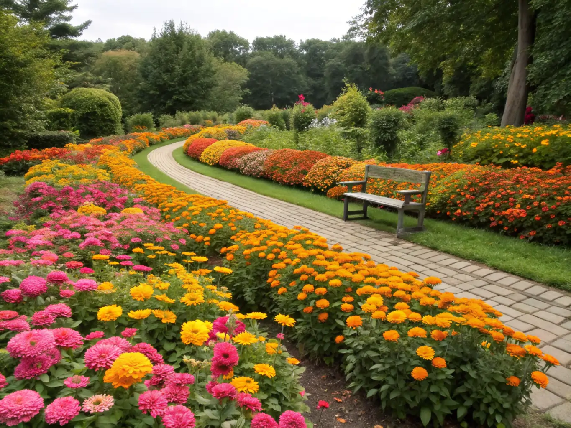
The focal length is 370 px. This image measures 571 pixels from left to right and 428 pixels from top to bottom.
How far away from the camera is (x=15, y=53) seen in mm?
10484

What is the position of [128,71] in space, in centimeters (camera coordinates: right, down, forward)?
(-1519, -1383, 3625)

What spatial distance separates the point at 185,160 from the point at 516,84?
11.6 metres

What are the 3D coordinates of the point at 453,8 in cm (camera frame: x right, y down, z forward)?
(490, -600, 1093)

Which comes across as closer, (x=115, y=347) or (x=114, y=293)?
(x=115, y=347)

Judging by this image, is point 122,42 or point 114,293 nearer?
point 114,293

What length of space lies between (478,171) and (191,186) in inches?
262

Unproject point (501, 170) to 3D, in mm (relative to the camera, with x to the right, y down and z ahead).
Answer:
(3730, -755, 6469)

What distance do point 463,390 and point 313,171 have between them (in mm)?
7241

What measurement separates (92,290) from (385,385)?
1.69 m

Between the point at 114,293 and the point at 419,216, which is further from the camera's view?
the point at 419,216

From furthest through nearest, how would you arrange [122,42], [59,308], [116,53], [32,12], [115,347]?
[122,42], [116,53], [32,12], [59,308], [115,347]

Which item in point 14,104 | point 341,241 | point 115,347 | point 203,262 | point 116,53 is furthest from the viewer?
point 116,53

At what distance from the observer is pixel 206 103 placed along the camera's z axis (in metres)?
33.5

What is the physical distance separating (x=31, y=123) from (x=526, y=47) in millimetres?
15724

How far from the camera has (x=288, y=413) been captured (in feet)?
4.43

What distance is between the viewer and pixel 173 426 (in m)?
1.14

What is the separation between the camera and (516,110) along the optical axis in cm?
1097

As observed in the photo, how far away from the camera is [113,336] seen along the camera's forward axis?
6.04 ft

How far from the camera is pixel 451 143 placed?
31.7ft

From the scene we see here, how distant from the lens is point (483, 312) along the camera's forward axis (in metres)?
2.31

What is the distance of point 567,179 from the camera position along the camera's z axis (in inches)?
209

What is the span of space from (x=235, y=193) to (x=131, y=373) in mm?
7899
